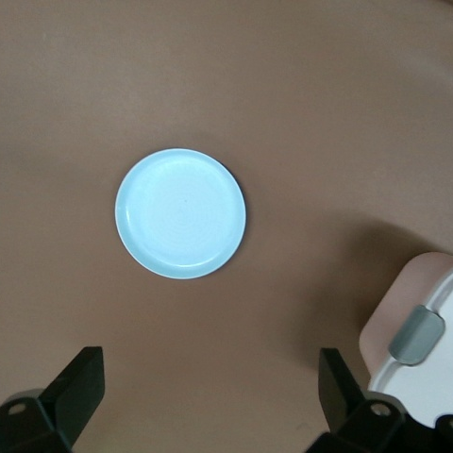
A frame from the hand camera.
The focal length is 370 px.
The depth of the light blue plate at (179,200) is 52.9 centimeters.
The left/right displacement of the light blue plate at (179,200) relative to the tool tip is 6.9 centimeters left.
